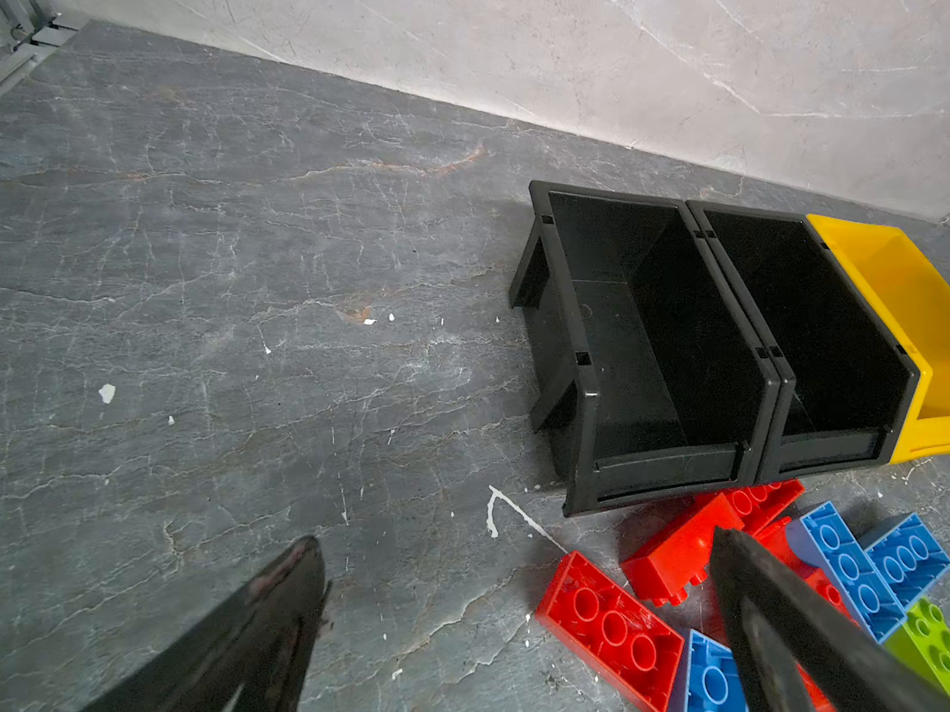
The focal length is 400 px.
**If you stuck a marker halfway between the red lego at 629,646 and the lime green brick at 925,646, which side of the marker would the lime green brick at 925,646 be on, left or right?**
Right.

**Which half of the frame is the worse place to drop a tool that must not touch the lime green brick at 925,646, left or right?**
Right.

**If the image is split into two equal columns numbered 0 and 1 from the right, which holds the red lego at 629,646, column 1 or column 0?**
Column 0.

